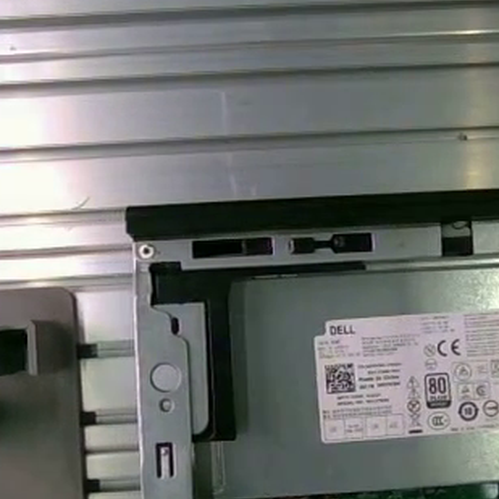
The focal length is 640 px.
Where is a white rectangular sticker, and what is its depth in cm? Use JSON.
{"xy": [406, 375], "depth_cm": 22.3}
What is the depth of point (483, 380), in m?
0.224
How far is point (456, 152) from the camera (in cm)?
38.9
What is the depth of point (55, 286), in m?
0.376
